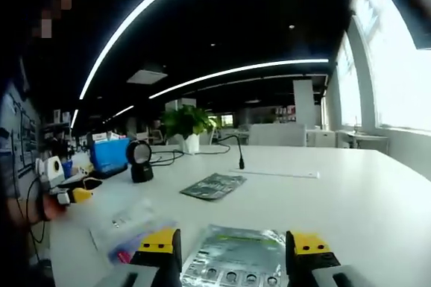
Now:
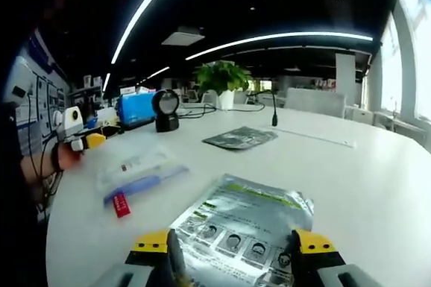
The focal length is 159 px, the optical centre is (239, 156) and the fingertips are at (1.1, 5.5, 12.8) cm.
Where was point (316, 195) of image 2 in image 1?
[289, 229]
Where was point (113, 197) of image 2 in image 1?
[118, 254]
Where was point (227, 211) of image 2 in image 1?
[220, 255]
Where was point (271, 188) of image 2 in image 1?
[251, 231]
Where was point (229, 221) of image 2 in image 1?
[223, 262]
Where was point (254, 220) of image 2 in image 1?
[243, 258]
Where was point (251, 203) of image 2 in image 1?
[237, 246]
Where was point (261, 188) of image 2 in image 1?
[242, 232]
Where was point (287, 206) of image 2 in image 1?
[266, 243]
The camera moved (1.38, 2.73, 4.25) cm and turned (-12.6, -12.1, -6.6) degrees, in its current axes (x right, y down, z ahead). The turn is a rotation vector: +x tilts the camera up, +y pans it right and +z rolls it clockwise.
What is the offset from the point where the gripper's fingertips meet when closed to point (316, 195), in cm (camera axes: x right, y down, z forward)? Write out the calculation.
In image 1: (289, 229)
Lens distortion: too large to triangulate
Depth by eye ≈ 17.6 cm
Right of the camera ≈ 9.5 cm
Down from the camera ≈ 4.8 cm
From the fingertips = (right, down, depth) - fingertips = (9.5, 4.8, 17.6) - (1.1, 5.5, 12.8) = (8.4, -0.7, 4.8) cm
Between the fingers? no
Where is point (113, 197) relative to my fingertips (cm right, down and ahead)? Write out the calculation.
In image 1: (118, 254)
Lens distortion: too large to triangulate
Depth by eye ≈ 14.1 cm
Right of the camera ≈ -15.2 cm
Down from the camera ≈ 5.0 cm
From the fingertips = (right, down, depth) - fingertips = (-15.2, 5.0, 14.1) - (1.1, 5.5, 12.8) = (-16.3, -0.5, 1.3) cm
Between the fingers? no
